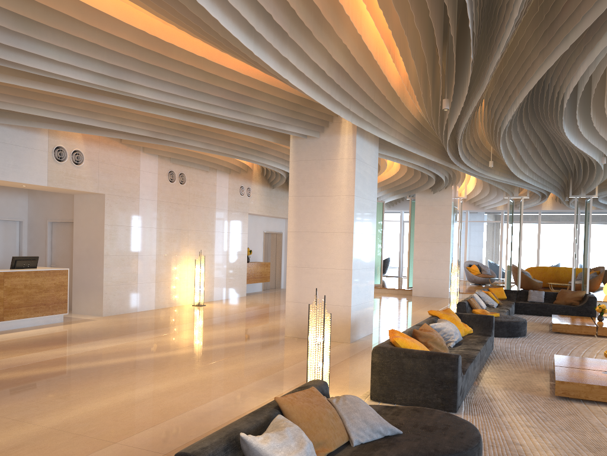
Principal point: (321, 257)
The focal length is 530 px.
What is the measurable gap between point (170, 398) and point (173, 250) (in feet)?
26.8

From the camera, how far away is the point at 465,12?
6890 mm

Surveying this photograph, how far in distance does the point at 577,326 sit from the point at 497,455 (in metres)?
7.18

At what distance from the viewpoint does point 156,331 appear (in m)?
9.60

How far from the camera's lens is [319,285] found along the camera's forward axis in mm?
9143

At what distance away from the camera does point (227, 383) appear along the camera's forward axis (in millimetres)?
6159

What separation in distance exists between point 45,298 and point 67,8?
20.7 ft

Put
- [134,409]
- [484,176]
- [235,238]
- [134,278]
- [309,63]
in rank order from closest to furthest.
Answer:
[134,409] < [309,63] < [134,278] < [484,176] < [235,238]

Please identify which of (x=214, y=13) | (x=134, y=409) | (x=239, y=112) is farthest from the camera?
(x=239, y=112)

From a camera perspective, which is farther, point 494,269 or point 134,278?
point 494,269

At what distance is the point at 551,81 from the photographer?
7052 mm

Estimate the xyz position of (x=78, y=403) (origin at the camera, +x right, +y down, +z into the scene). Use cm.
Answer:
(-242, 144, 524)

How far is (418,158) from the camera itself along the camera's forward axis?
11626mm

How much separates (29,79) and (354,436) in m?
5.93

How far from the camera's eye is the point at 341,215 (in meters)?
8.97

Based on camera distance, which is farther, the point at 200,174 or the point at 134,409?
the point at 200,174

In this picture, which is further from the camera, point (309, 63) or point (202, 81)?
point (202, 81)

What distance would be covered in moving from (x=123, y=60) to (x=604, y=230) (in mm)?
22003

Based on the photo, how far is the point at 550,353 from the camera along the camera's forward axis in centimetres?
848

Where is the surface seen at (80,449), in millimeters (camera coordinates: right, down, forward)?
(-1877, 1486, 4089)

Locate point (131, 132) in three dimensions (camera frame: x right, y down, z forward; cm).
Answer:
(-331, -220, 915)

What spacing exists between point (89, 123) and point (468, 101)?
5978mm

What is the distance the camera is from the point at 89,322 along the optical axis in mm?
10403
